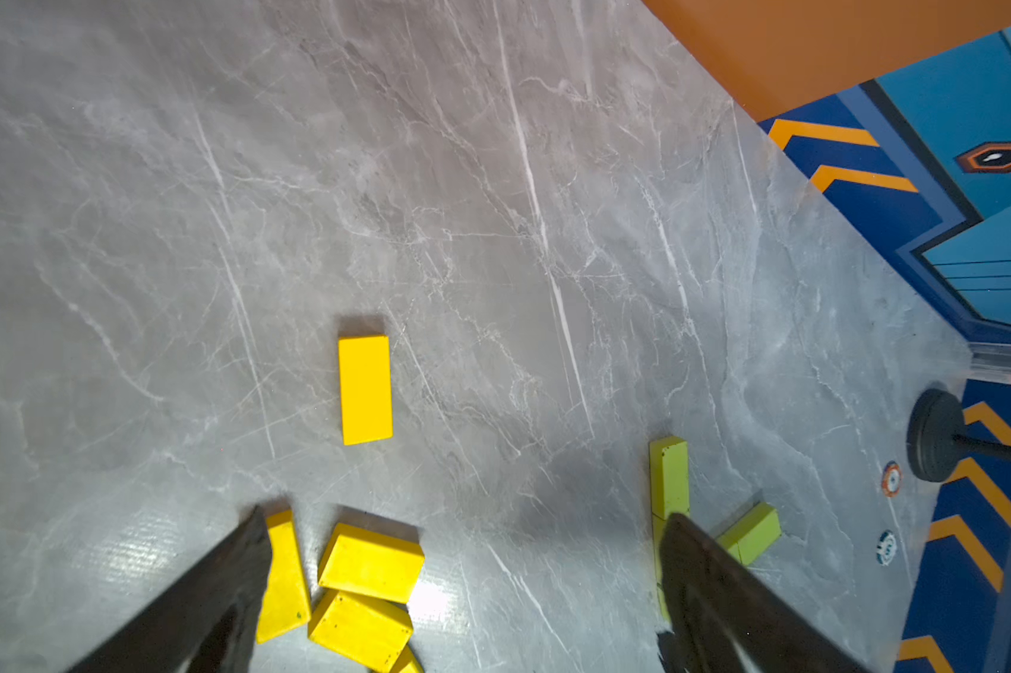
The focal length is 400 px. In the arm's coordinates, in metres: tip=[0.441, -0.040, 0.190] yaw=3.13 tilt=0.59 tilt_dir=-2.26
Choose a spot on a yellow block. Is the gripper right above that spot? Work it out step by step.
Yellow block: pixel (364, 355)
Going straight down, the gripper lands at: (366, 393)
Error right in the picture ≈ -0.001 m
Error up in the picture ≈ 0.022 m
Picture right, in the arm's axes = (cos(yaw), sin(yaw)) = (cos(3.13), sin(3.13)) = (-1.000, 0.012)
Picture up, in the arm's axes = (-sin(yaw), cos(yaw)) = (-0.012, -1.000)
Move = error right × picture right + error up × picture up = -0.001 × (-1.000, 0.012) + 0.022 × (-0.012, -1.000) = (0.001, -0.022) m
Goal = tip + move = (0.441, -0.040) + (0.001, -0.022) = (0.442, -0.062) m
Distance to move = √(0.001² + (-0.022)²) = 0.022 m
Lined up (within 0.02 m)? 0.022 ≥ 0.02, so no
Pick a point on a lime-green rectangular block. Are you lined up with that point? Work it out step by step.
Lime-green rectangular block: pixel (669, 448)
Going straight down, the gripper lands at: (366, 393)
Error right in the picture ≈ 0.253 m
Error up in the picture ≈ -0.065 m
Picture right, in the arm's axes = (cos(yaw), sin(yaw)) = (cos(3.13), sin(3.13)) = (-1.000, 0.012)
Picture up, in the arm's axes = (-sin(yaw), cos(yaw)) = (-0.012, -1.000)
Move = error right × picture right + error up × picture up = 0.253 × (-1.000, 0.012) + (-0.065) × (-0.012, -1.000) = (-0.252, 0.068) m
Goal = tip + move = (0.441, -0.040) + (-0.252, 0.068) = (0.189, 0.028) m
Distance to move = √((-0.252)² + 0.068²) = 0.261 m
Lined up (within 0.02 m)? 0.261 ≥ 0.02, so no
